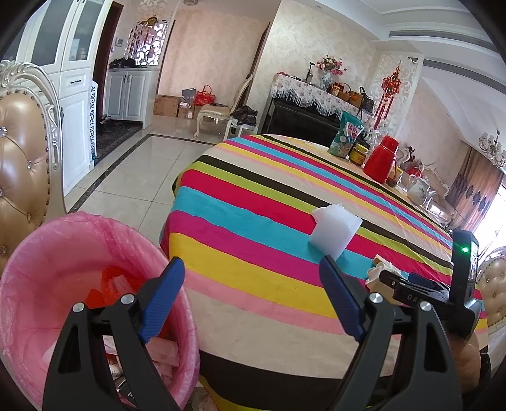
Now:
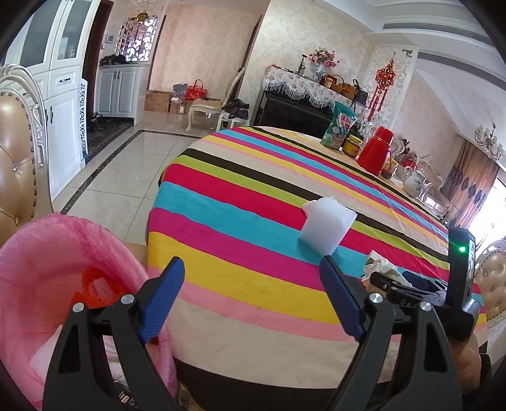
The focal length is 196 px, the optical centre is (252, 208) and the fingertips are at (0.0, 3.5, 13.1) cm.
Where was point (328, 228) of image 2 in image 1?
[335, 233]
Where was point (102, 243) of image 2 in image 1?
[129, 242]
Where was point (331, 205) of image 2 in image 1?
[339, 212]
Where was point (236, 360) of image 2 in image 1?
[253, 349]
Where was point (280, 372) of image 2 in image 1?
[293, 362]
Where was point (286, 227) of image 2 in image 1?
[297, 232]
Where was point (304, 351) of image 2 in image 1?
[313, 343]
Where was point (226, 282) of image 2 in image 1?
[245, 280]
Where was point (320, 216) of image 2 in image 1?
[329, 222]
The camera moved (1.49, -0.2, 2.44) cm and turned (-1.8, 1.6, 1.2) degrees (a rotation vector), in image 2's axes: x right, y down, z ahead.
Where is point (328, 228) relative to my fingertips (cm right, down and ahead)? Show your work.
Same point in image 1: (335, 233)
Lens distortion: small
Without the rotation = (335, 233) rotated by (1.8, -1.6, -1.2) degrees = (329, 225)
Parallax in y = 225 - 228 = -3 px, too small to triangulate
Depth ≈ 25.4 cm
Right of the camera ≈ 10.5 cm
Down from the camera ≈ 2.7 cm
From the fingertips = (right, down, depth) - fingertips = (10.5, 2.7, 25.4) - (0.0, 3.5, 13.1) = (10.5, -0.8, 12.3) cm
Between the fingers? no
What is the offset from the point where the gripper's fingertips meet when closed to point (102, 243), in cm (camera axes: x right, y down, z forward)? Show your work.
Same point in image 1: (129, 242)
Lens distortion: too large to triangulate
Depth ≈ 15.6 cm
Right of the camera ≈ -15.4 cm
Down from the camera ≈ 3.7 cm
From the fingertips = (right, down, depth) - fingertips = (-15.4, 3.7, 15.6) - (0.0, 3.5, 13.1) = (-15.4, 0.2, 2.5) cm
Between the fingers? no
